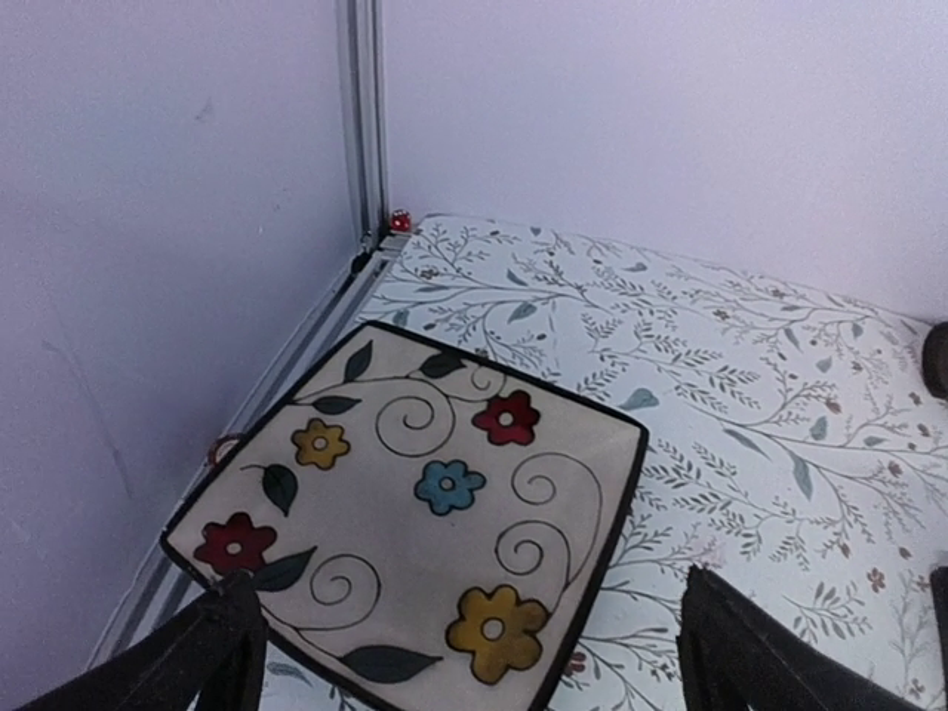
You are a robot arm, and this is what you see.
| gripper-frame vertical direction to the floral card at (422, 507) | down |
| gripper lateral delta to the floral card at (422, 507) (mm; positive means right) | -26 |
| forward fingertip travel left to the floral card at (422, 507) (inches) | 5.4 |
